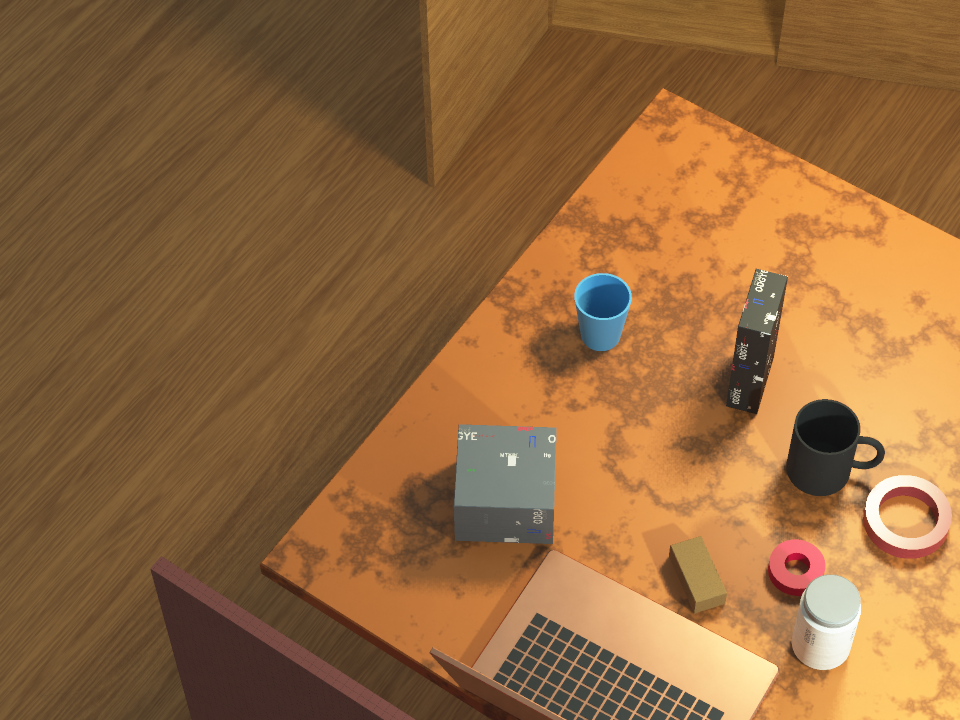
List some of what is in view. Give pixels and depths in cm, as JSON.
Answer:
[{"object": "box", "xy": [756, 340], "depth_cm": 285.3}]

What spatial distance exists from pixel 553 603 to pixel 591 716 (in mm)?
160

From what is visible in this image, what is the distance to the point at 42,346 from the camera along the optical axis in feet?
12.97

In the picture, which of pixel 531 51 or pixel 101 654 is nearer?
pixel 101 654

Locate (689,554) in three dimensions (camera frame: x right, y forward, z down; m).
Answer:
(0.262, 2.840, 0.244)

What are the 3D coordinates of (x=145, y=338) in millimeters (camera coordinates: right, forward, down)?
(-584, 3960, -38)

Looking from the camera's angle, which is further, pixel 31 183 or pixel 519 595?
pixel 31 183

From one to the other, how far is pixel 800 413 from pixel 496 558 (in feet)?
1.40

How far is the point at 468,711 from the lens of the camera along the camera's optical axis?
3.56 metres

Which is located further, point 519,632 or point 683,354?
point 683,354

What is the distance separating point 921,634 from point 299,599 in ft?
3.96

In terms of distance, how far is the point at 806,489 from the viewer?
2915mm

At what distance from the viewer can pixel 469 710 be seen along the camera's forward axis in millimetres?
3562

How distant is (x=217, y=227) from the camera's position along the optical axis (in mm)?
4094

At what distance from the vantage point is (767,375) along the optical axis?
117.96 inches

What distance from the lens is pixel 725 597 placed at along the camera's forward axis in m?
2.82

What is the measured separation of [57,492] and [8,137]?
0.78 m

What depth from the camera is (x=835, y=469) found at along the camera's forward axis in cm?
286.7
